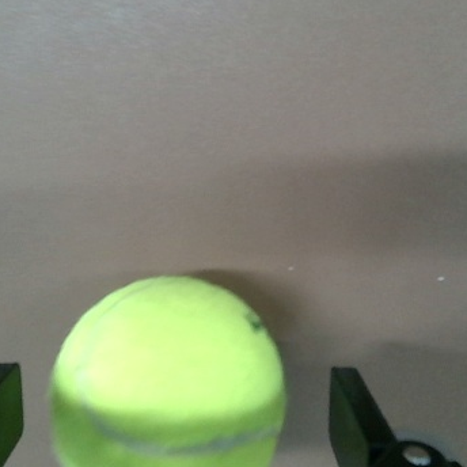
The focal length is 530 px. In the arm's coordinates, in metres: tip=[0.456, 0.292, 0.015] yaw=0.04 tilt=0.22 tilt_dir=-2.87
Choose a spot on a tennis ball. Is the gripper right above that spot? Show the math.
Tennis ball: pixel (169, 394)
Spot straight below the gripper: (180, 379)
Gap right in the image: about 0.006 m, after correcting for the viewing angle (in raw pixels, the point is left of the landing spot)
Gap up in the image: about 0.013 m, after correcting for the viewing angle (in raw pixels, the point is below the landing spot)
Image right, in the arm's axes = (cos(yaw), sin(yaw)) = (cos(0.04), sin(0.04)) = (0.999, 0.040)
Image up, in the arm's axes = (-sin(yaw), cos(yaw)) = (-0.040, 0.999)
Move = gap right * image right + gap up * image up = 0.006 * (0.999, 0.040) + 0.013 * (-0.040, 0.999) = (0.005, 0.013) m
Target = tip + move = (0.456, 0.292) + (0.005, 0.013) = (0.461, 0.305) m
Distance to move = sqrt(0.005^2 + 0.013^2) = 0.014 m
Lined up (within 0.02 m)? 0.014 < 0.02, so yes
